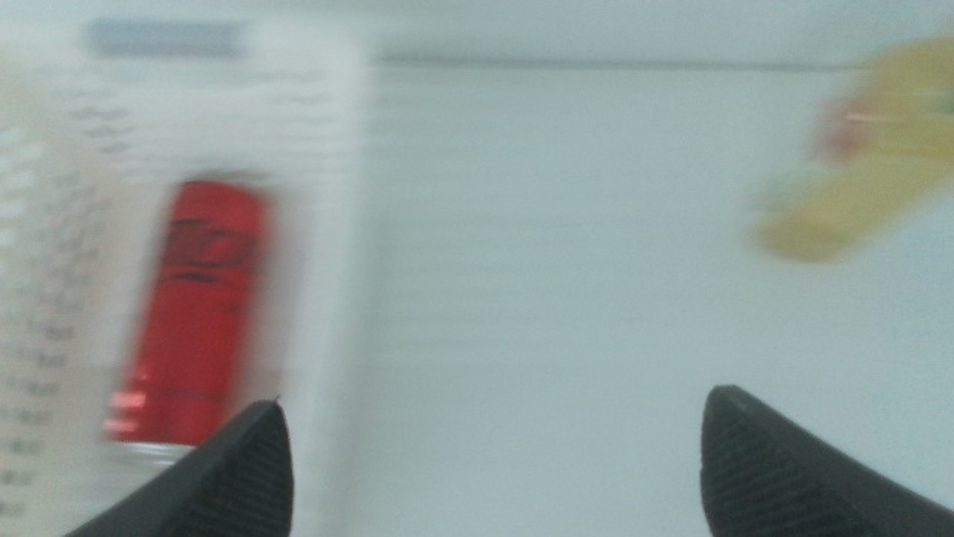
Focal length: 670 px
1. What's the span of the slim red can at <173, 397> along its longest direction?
It comes to about 5.7 inches.
